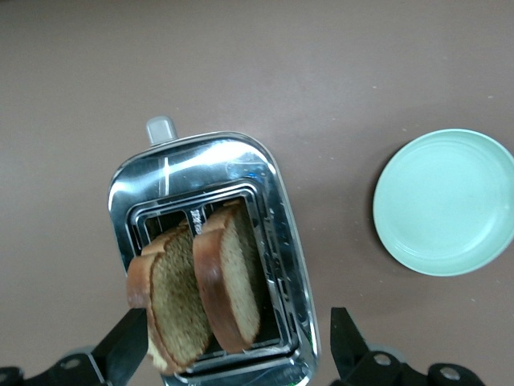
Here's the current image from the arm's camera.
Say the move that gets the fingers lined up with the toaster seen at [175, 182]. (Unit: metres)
Left by 0.059 m, up by 0.065 m.
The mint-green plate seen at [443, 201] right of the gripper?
Yes.
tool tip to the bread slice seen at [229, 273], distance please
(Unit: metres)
0.068 m.
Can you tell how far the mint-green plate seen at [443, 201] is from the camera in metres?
0.431 m.
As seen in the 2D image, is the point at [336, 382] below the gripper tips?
Yes.
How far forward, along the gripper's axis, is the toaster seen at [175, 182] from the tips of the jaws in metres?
0.097 m.
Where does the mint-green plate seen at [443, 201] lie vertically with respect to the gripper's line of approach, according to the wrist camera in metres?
Up by 0.032 m.
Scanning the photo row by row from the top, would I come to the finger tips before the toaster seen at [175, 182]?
No.
